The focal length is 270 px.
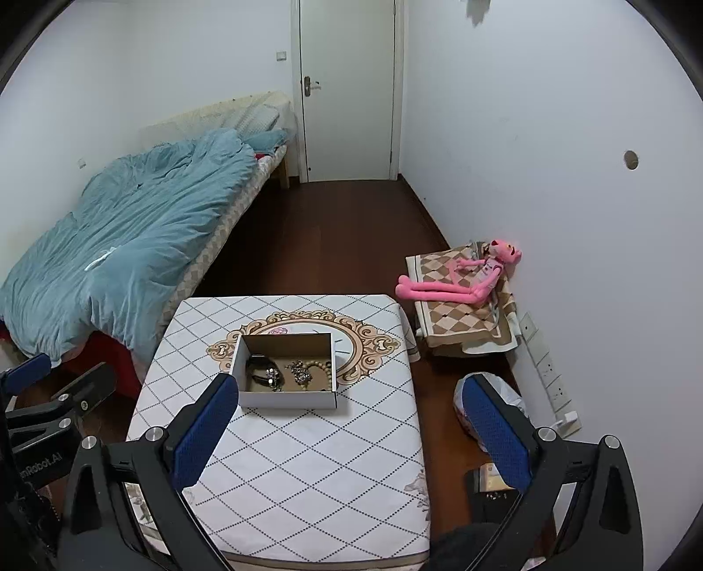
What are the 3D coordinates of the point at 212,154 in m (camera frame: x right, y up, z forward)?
(-0.812, 0.854, 1.297)

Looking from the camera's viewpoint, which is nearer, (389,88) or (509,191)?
(509,191)

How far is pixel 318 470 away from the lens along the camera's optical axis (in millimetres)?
366

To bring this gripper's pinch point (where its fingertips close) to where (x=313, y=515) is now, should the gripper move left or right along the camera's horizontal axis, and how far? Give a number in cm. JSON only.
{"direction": "left", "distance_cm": 5.5}

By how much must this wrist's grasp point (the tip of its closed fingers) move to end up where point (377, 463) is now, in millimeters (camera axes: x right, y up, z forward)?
(43, -227, 245)

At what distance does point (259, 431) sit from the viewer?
1.344 feet

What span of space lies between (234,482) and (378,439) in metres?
0.253

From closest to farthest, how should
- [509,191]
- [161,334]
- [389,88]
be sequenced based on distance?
[161,334] < [509,191] < [389,88]

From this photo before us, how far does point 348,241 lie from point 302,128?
1276mm

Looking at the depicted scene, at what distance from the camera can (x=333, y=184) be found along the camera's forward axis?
2.372m

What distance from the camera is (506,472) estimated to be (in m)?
0.066

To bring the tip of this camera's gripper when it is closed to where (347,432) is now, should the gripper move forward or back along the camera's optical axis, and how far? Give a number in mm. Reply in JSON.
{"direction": "forward", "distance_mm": 286}

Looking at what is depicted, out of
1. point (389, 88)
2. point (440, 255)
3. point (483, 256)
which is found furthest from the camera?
point (389, 88)

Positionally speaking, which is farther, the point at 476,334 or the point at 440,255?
the point at 440,255

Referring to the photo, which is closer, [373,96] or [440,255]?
[440,255]

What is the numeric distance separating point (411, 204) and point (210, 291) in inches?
63.27

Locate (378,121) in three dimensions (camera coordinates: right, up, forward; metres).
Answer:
(0.254, 1.559, 2.018)

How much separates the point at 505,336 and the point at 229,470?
2.924 feet

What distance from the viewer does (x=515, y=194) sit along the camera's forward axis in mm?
779

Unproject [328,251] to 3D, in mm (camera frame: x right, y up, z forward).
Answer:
(-122, 278, 1573)

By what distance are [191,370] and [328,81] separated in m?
2.334

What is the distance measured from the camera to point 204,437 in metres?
0.076

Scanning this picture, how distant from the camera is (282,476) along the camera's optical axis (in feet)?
1.166

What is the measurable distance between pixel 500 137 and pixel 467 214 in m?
0.454

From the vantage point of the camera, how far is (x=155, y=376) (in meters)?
0.469

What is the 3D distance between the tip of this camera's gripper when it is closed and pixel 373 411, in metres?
0.355

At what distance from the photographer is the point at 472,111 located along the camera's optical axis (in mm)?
920
